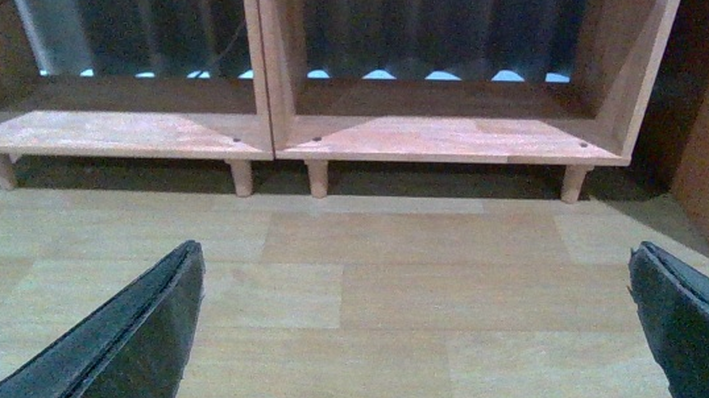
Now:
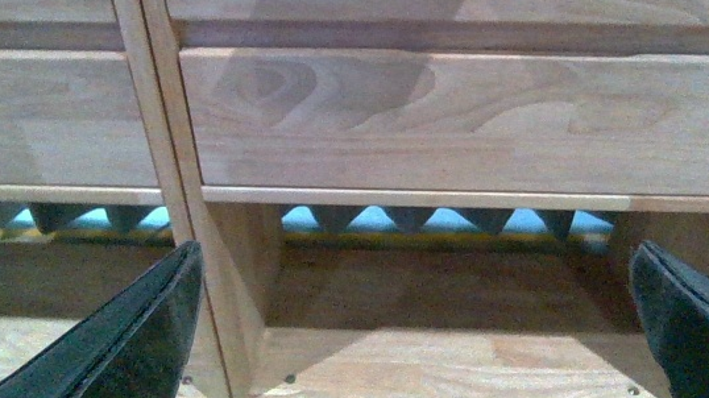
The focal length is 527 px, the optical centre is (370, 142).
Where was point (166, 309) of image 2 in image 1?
on the gripper
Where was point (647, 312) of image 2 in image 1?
on the gripper
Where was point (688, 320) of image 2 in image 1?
on the gripper
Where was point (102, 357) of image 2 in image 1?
on the gripper
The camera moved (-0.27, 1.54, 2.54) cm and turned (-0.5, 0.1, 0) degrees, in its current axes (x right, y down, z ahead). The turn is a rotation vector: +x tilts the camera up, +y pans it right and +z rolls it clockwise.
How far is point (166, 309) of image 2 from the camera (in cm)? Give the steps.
Match in image 1: it moves with the camera, so can't triangulate
Depth: about 8.4 cm
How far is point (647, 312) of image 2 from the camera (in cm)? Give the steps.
Match in image 1: it moves with the camera, so can't triangulate
Depth: about 9.6 cm
